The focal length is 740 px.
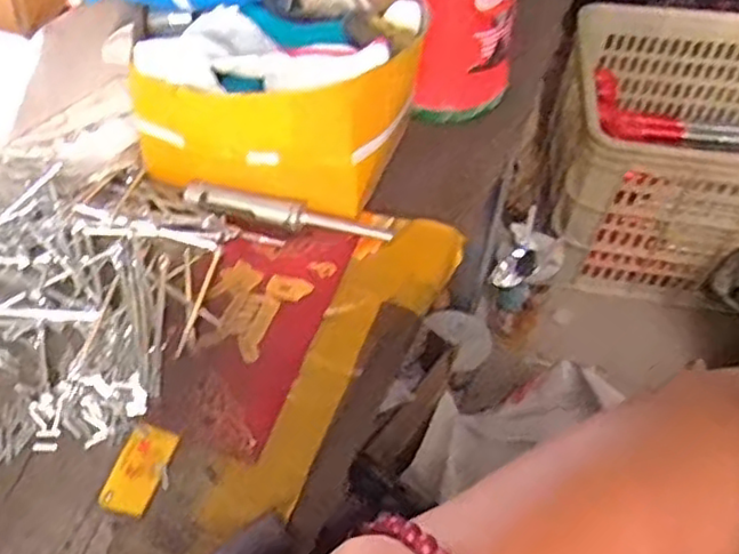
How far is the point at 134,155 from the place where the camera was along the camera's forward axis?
48.4 centimetres

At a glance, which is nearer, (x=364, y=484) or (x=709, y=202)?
(x=364, y=484)

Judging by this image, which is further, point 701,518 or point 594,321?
point 594,321

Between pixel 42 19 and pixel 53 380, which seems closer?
pixel 53 380

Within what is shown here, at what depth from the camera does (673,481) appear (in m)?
0.33

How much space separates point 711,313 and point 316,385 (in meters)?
0.95

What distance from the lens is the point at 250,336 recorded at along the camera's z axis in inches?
15.95

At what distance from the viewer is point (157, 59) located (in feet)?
1.34

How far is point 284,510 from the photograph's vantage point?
34.4cm

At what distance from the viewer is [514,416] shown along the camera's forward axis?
94.8 centimetres

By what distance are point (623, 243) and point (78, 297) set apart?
0.92m

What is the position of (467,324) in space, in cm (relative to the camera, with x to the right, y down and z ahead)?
(11.3, 5.8, 92.3)

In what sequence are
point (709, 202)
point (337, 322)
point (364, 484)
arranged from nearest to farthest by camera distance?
point (337, 322)
point (364, 484)
point (709, 202)

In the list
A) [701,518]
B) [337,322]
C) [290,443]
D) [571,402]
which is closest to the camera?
[701,518]

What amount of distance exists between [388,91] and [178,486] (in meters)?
0.24

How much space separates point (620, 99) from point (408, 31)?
1.00 metres

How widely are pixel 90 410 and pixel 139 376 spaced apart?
3.1 cm

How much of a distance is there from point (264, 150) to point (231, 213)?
53mm

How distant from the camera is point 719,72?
4.350 ft

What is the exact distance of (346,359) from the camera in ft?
1.31

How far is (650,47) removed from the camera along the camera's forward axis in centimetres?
129.0

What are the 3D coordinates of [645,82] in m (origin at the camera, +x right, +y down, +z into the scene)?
(0.454, -0.326, 1.340)

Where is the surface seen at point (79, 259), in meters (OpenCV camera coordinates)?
(-0.178, -0.010, 0.434)
